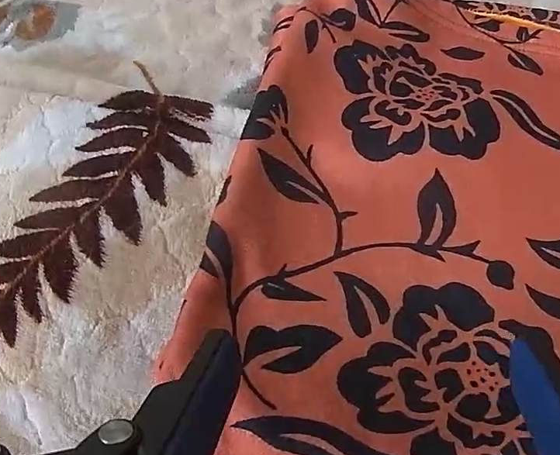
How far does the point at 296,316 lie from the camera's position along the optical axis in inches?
6.19

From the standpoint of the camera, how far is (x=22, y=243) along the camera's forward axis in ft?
0.643

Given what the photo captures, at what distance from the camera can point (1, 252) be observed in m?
0.194

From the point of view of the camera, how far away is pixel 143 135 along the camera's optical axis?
0.724ft

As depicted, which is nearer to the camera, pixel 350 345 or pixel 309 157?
pixel 350 345

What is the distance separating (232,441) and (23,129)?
189mm

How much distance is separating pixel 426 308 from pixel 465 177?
57 mm

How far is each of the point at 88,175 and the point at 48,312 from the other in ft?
0.217

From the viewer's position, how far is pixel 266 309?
0.157 meters

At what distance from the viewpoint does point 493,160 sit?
0.179m

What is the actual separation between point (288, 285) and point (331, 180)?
4.7 cm

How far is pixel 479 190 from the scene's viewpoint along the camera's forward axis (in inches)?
6.86

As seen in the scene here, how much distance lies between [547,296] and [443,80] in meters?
0.112

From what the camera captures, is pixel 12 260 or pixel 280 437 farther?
pixel 12 260

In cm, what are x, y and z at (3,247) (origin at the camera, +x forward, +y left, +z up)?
(19.5, 13.0, -1.0)

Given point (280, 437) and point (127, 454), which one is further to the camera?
point (280, 437)

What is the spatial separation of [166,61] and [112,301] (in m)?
0.137

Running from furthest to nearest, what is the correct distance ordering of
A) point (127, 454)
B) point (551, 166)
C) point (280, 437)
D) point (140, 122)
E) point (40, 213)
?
point (140, 122), point (40, 213), point (551, 166), point (280, 437), point (127, 454)

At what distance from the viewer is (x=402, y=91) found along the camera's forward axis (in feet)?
0.657

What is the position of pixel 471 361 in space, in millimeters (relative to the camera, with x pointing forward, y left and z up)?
(146, -63, -46)

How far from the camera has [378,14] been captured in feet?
0.721

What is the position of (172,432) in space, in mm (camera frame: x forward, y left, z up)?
(80, 21, -37)

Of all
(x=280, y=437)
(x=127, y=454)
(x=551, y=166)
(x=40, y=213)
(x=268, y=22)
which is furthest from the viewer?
(x=268, y=22)
